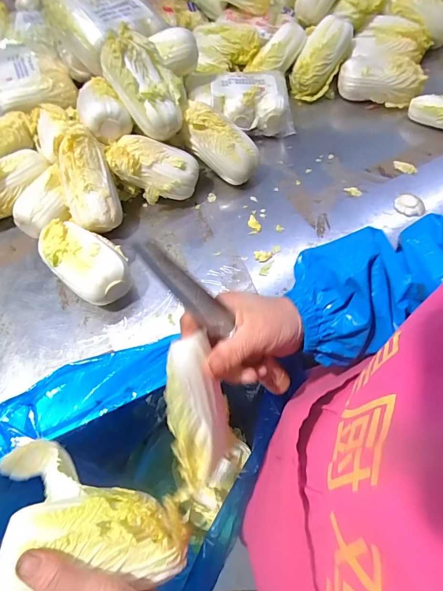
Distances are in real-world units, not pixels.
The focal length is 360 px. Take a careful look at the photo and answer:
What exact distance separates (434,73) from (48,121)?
760 millimetres

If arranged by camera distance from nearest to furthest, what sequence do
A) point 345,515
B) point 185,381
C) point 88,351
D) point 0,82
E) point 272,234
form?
point 345,515, point 185,381, point 88,351, point 272,234, point 0,82

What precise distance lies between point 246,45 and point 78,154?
42.7 cm

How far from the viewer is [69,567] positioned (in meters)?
0.271

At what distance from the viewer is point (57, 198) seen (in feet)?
1.789

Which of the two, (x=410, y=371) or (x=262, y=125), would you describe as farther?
(x=262, y=125)

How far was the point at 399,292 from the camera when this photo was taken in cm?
30.4

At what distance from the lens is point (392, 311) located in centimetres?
31.0

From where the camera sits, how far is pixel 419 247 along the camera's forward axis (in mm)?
330

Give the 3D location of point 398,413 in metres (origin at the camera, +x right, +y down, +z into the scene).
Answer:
(0.084, 0.056, 0.174)

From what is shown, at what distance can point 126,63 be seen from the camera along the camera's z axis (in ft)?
1.661

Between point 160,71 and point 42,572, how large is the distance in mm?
611

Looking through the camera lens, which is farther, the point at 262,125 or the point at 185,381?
the point at 262,125

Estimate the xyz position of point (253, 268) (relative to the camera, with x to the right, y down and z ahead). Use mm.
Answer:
(48, -41, 548)

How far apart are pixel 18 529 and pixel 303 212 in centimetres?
53.8

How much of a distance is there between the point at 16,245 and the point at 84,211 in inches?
5.56

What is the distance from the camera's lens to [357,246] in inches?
13.13

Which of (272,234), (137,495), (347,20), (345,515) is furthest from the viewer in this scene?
(347,20)

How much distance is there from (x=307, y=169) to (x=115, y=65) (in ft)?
1.146

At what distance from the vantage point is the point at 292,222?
593 mm

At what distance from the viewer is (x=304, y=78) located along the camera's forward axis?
70.0 centimetres

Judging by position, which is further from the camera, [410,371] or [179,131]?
[179,131]

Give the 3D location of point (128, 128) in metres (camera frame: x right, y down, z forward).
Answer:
(-0.140, -0.253, 0.547)
